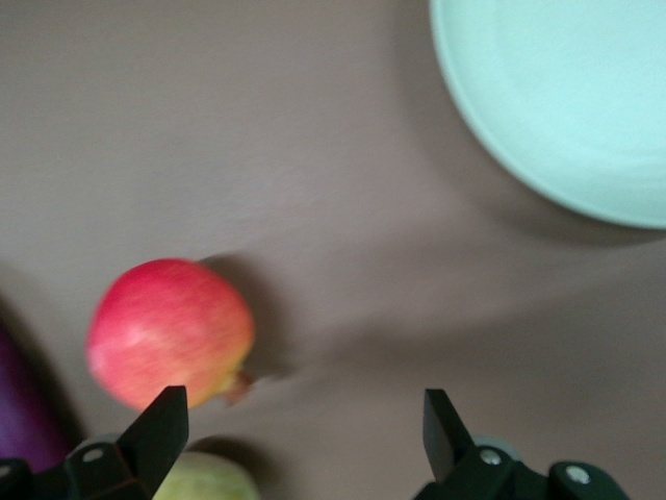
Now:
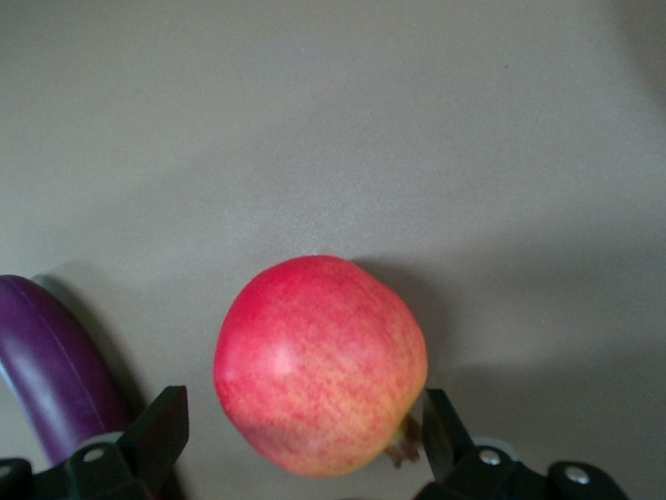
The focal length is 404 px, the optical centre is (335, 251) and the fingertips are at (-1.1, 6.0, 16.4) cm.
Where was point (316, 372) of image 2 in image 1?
[153, 343]
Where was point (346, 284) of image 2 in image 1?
[180, 283]
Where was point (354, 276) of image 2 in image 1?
[189, 276]
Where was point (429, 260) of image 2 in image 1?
[265, 259]
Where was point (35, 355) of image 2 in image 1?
out of view
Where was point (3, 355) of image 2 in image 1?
out of view
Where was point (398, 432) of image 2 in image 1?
[225, 381]
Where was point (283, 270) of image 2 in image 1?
[137, 272]
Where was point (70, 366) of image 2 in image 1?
out of view
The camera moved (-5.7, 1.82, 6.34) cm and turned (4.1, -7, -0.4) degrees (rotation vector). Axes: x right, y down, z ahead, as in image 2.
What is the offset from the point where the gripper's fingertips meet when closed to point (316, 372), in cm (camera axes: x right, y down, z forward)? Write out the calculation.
In image 1: (153, 343)
Lens distortion: small
With the camera's turn undone = (153, 343) rotated by (-4.1, 7, 0.4) degrees = (206, 368)
Disparity in x = 206 − 316 = -110 px
Pixels from centre = 206 − 335 = -129 px
Depth = (focal length × move right − pixels from centre × move ahead) ÷ disparity = (404 × (-5.7) − (-129) × 6.34) ÷ (-110) = (-2302.8 − (-817.86)) ÷ (-110) = -1484.94 ÷ (-110) = 13.5 cm
Right of the camera = (x − centre x) × depth ÷ focal length = (316 − 335) × 13.5 ÷ 404 = -0.6 cm
Down from the camera = (y − centre y) × depth ÷ focal length = (372 − 251) × 13.5 ÷ 404 = 4.0 cm
From the fingertips = (right, down, depth) − fingertips = (-0.6, 4.0, 13.5) − (-1.1, 6.0, 16.4) = (0.5, -2.0, -2.9) cm
Would the fingertips close on that exact spot? no
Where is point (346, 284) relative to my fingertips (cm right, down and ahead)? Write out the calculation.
In image 1: (180, 283)
Lens distortion: small
With the camera's turn undone = (180, 283) rotated by (-4.1, 7, 0.4) degrees = (233, 310)
Disparity in x = 233 − 346 = -113 px
Pixels from centre = 233 − 335 = -102 px
Depth = (focal length × move right − pixels from centre × move ahead) ÷ disparity = (404 × (-5.7) − (-102) × 6.34) ÷ (-113) = (-2302.8 − (-646.68)) ÷ (-113) = -1656.12 ÷ (-113) = 14.7 cm
Right of the camera = (x − centre x) × depth ÷ focal length = (346 − 335) × 14.7 ÷ 404 = 0.4 cm
Down from the camera = (y − centre y) × depth ÷ focal length = (284 − 251) × 14.7 ÷ 404 = 1.2 cm
From the fingertips = (right, down, depth) − fingertips = (0.4, 1.2, 14.7) − (-1.1, 6.0, 16.4) = (1.5, -4.8, -1.7) cm
Would the fingertips close on that exact spot? no
